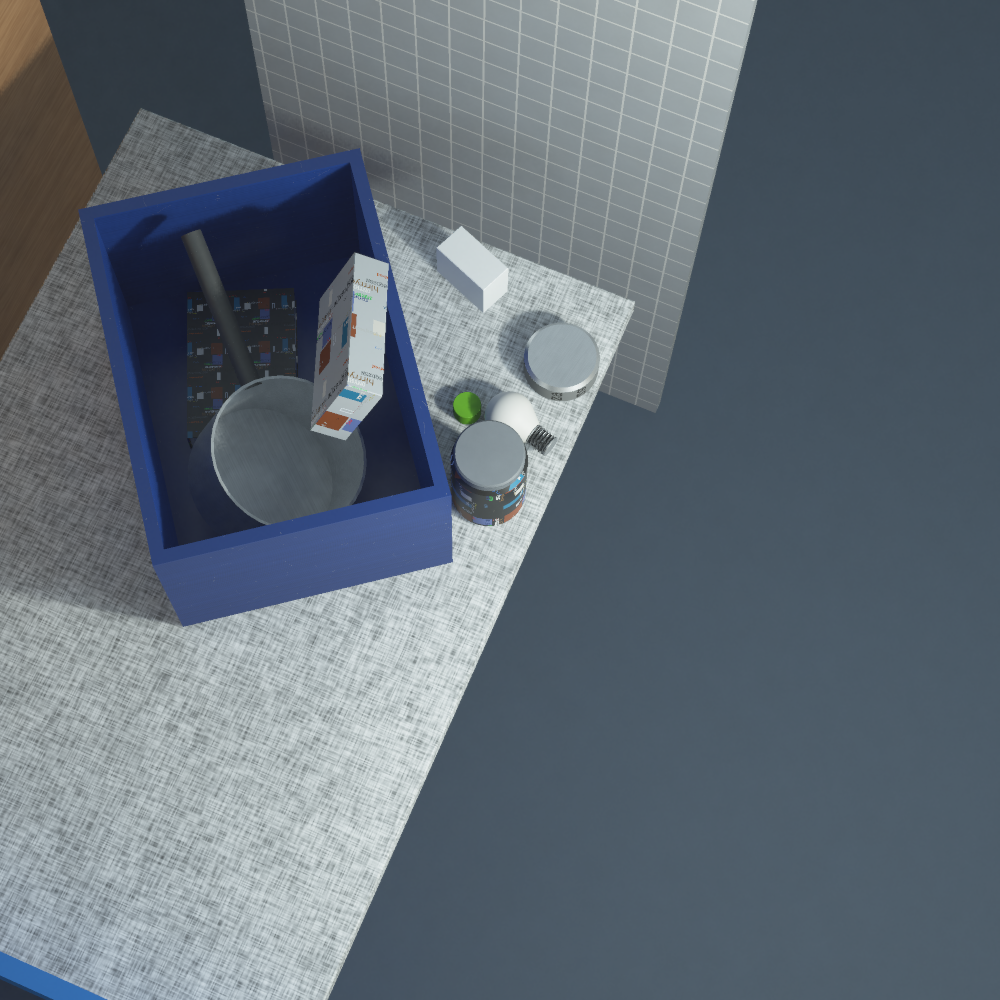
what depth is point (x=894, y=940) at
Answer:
about 298 centimeters
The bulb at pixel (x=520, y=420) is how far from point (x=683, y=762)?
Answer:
about 105 centimeters
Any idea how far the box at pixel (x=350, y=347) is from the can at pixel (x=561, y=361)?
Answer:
about 33 centimeters
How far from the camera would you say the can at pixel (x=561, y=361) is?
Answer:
about 222 centimeters
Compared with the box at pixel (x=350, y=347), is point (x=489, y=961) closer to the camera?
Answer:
no
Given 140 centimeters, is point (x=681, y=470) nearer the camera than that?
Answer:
no
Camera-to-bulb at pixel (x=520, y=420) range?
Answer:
about 218 centimeters
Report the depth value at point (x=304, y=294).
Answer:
about 228 centimeters
